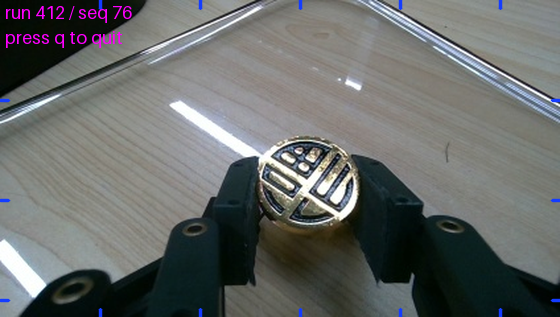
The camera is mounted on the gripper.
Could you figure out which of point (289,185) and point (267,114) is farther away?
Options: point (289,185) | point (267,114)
point (267,114)
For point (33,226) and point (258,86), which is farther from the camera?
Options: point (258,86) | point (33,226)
point (258,86)
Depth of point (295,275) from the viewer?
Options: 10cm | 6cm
10cm
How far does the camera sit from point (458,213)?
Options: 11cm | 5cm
11cm
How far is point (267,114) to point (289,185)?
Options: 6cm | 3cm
6cm
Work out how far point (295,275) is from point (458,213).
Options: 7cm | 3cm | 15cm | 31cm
7cm
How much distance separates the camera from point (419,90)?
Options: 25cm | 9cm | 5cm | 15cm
15cm
